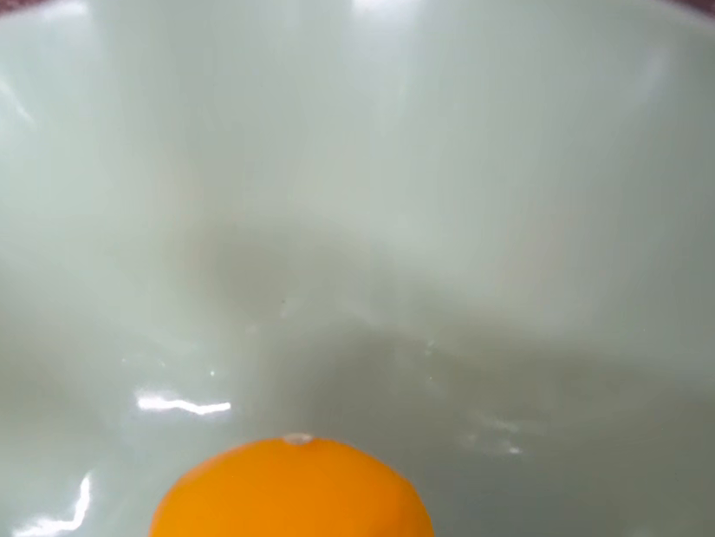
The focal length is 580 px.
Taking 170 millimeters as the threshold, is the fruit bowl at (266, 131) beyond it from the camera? No.
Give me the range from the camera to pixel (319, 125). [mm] 82 millimeters.
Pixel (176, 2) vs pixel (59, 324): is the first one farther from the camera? No.
